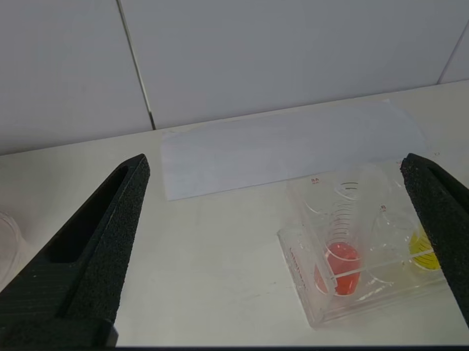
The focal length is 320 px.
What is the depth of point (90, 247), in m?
0.077
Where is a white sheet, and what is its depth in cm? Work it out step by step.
Pixel: (235, 154)
Opposite edges: (163, 167), (413, 121)
Apparent size = sqrt((413 - 163)^2 + (167 - 121)^2) = 254 px
Real size ≈ 30.9 cm
Depth = focal length * real size / apparent size = 320 * 30.9 / 254 = 38.9 cm
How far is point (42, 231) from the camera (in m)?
0.300
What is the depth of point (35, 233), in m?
0.298
